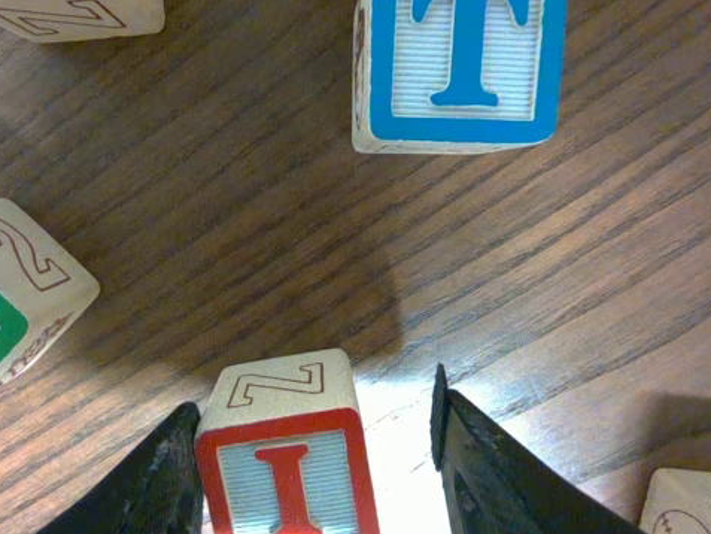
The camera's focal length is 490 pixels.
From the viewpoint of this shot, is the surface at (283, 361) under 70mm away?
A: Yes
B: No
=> B
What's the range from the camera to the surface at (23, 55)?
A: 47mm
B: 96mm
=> B
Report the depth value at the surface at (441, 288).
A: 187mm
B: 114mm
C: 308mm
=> B
